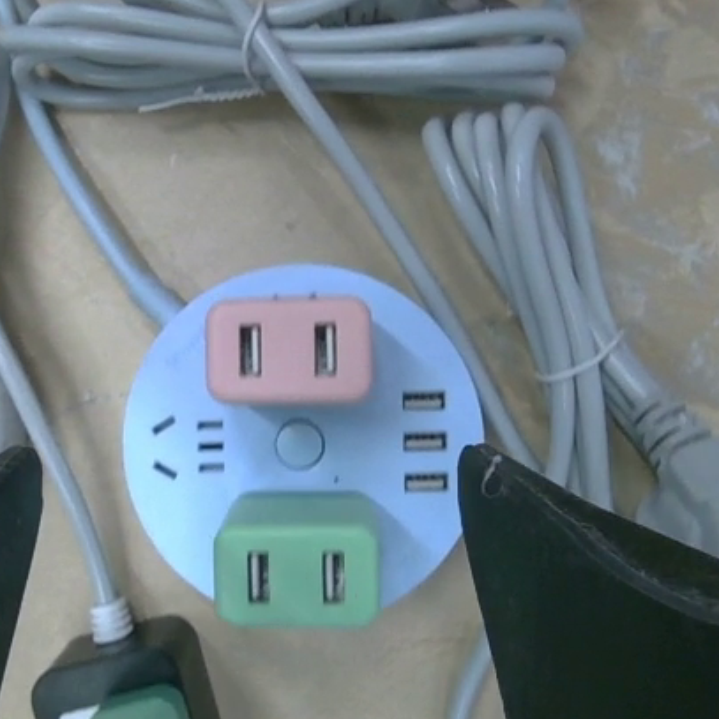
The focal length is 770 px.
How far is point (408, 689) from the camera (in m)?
0.255
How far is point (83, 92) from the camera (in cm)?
25.9
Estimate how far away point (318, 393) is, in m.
0.183
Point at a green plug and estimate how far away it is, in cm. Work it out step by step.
Position in the image: (295, 539)
Endpoints: (214, 560), (378, 560)
Apparent span = 378 − 214 = 164 px
Actual span ≈ 3.9 cm
Depth = focal length × actual span ÷ apparent span = 770 × 3.9 ÷ 164 = 18.3 cm
